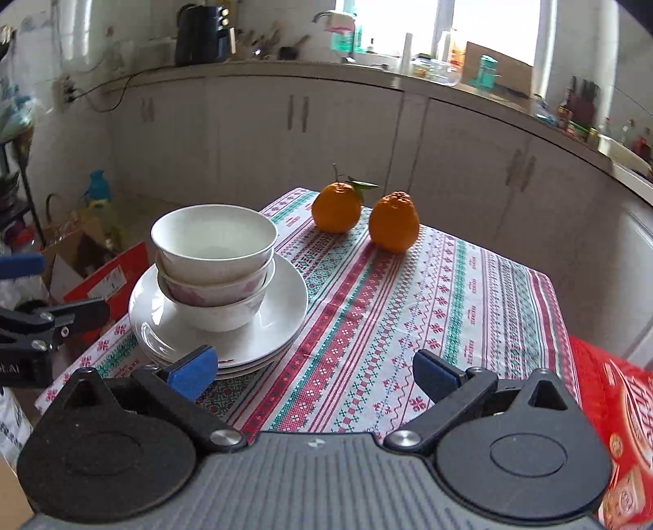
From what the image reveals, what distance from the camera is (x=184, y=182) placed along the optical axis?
1.391 meters

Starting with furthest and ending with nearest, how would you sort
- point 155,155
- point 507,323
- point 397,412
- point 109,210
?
point 155,155 > point 109,210 > point 507,323 > point 397,412

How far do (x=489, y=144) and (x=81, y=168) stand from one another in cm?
195.7

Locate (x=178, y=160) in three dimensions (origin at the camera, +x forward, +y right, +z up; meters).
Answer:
(1.327, -0.690, 0.598)

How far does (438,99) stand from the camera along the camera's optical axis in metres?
0.812

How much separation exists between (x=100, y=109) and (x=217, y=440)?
6.316ft

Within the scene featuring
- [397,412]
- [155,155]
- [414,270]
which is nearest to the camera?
[397,412]

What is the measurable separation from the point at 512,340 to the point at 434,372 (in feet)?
1.037

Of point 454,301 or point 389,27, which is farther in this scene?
point 389,27

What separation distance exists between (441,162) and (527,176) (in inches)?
12.80

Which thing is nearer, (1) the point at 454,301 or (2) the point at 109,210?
(1) the point at 454,301

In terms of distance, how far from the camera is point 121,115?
49.69 inches

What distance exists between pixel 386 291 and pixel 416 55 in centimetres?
130.5

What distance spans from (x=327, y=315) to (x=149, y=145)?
1.526 m

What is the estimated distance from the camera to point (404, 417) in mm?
251

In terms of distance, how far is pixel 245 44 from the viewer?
47.43 inches

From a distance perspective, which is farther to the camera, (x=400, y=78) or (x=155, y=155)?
(x=155, y=155)

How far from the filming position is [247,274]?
23.4cm

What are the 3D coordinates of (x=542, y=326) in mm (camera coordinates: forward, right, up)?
(362, 342, -70)

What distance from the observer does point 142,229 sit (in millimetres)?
1463

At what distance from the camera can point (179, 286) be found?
22.3 cm

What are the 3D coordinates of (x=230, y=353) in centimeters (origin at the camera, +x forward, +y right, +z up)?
(26.2, -7.7, -6.6)

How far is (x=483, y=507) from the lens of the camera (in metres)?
0.032
